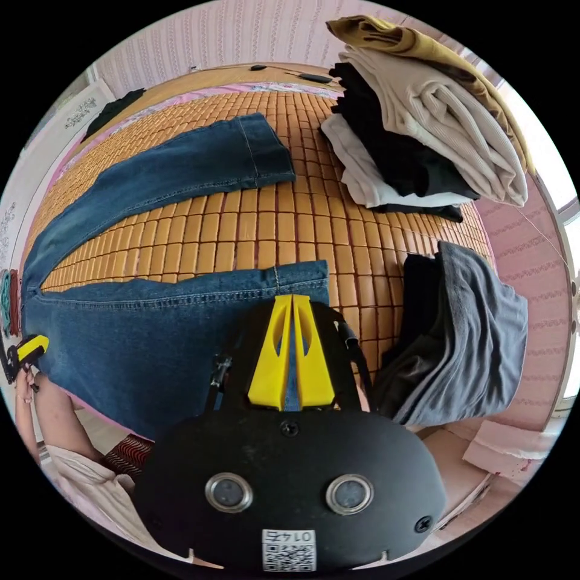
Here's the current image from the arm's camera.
i need the depth for the point at (338, 271)
Report lengths in mm. Digits only.
208
The point at (216, 212) is how far from the camera in mm? Digits only.
204
Guess how far the point at (411, 347) is from the lens. Report lengths in mm. Digits only.
153
What's the depth of the point at (174, 163) in this frame in mm? Digits only.
206
I'd like to know which is nearer the camera: the point at (218, 164) or the point at (435, 232).
point at (218, 164)
Tell me how far into the scene the point at (381, 325) sits, measured from the camera. Report lengths in mm. Digits only.
201
